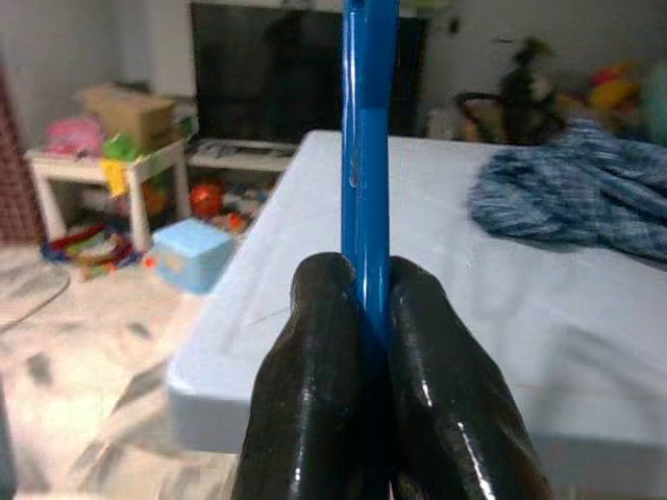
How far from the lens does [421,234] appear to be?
0.44 metres

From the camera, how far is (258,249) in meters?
0.39

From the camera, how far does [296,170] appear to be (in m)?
0.63

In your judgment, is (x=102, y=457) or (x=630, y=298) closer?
(x=630, y=298)

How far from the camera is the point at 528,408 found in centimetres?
23.5

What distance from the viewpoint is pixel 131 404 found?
108.3 cm

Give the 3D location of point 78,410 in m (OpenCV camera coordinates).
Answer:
(-0.648, 0.408, 1.053)

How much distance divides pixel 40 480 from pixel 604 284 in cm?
111.8

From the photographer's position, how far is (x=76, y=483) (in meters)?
0.90

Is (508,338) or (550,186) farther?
(550,186)

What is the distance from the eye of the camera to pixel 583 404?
0.795 ft

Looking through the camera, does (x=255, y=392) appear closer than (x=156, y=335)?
Yes

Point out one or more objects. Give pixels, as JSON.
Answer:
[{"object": "blue hanger", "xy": [365, 155]}]

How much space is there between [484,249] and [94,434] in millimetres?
1027

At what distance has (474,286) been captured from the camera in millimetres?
351

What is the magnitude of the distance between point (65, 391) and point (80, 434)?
171 millimetres

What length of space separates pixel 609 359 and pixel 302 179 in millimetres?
423

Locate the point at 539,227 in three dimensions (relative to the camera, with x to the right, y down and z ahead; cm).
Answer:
(20.4, -2.1, 42.2)
